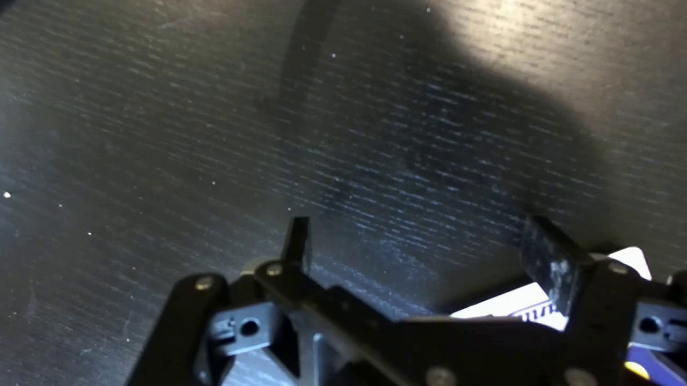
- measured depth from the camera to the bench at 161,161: 7.2 inches
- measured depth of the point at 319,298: 3.7 inches
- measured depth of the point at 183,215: 7.4 inches
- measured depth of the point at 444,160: 6.5 inches
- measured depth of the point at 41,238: 8.0 inches
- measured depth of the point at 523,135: 6.2 inches
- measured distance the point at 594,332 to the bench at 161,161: 6.9 inches
